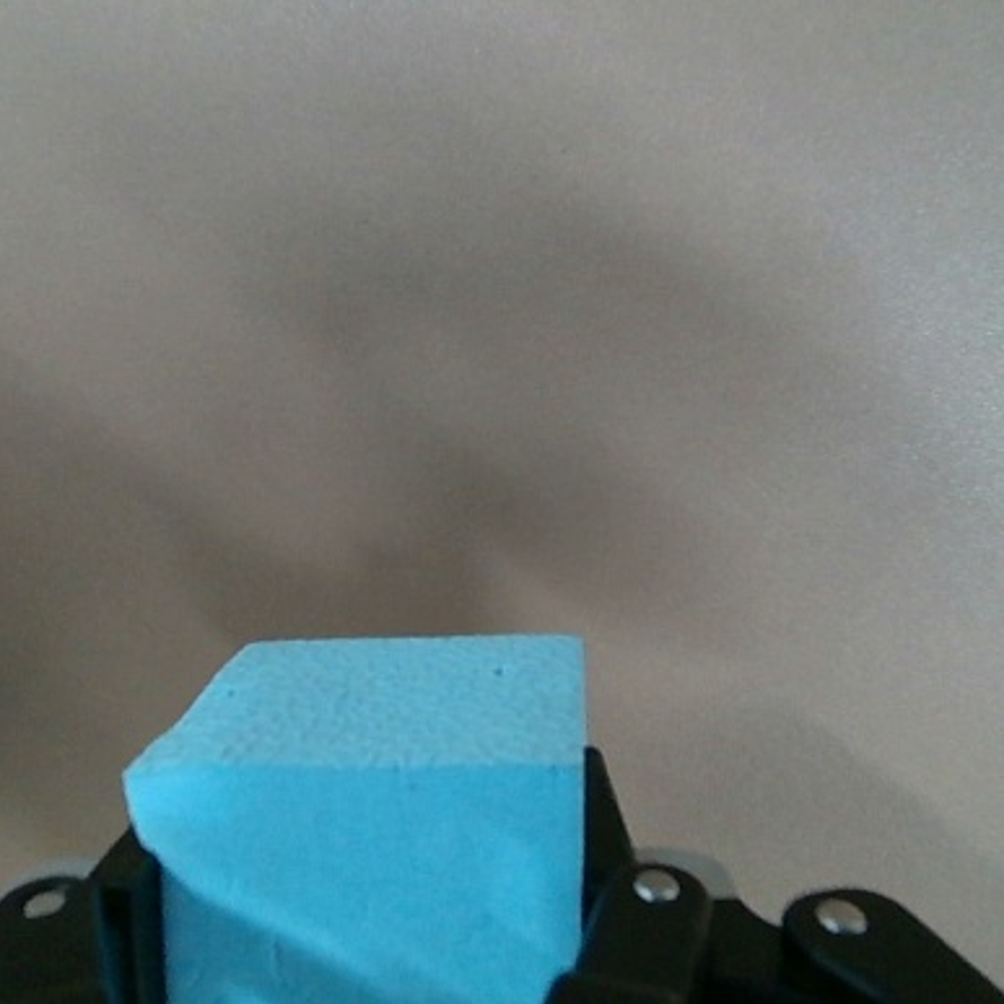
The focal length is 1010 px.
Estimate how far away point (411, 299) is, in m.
0.251
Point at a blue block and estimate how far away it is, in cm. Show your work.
Pixel: (356, 813)
Opposite edges: (141, 840), (582, 840)
Size in pixels = 582 - 141 = 441 px
Real size: about 5.2 cm
Depth = focal length * real size / size in pixels = 1010 * 5.2 / 441 = 11.9 cm
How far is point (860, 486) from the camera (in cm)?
22.4
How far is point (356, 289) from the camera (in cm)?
25.6
